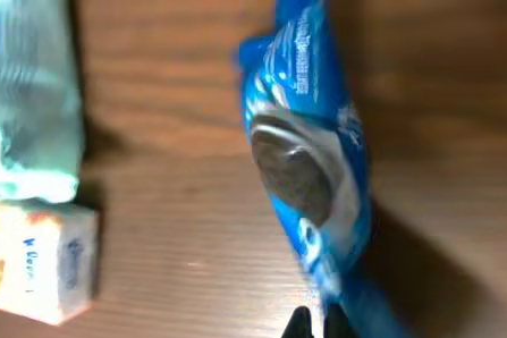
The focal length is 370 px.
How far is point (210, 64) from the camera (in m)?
0.177
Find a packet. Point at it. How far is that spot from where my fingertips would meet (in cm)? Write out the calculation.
Where the fingertips would meet: pixel (307, 337), depth ~ 9.5 cm
Packet: pixel (20, 244), depth ~ 17.0 cm
Forward = object depth - fingertip depth = 17.0 - 9.5 = 7.5 cm
Right of the fingertips ~ -13.4 cm
Down from the fingertips ~ -1.5 cm
Total distance = sqrt(forward**2 + right**2 + down**2) = sqrt(7.5**2 + (-13.4)**2 + (-1.5)**2) = 15.4 cm
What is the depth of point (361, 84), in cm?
16.6
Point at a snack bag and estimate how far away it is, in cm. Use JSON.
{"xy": [15, 117], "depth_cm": 15.6}
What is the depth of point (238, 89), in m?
0.176
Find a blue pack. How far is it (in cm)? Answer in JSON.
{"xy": [303, 125], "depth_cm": 9.9}
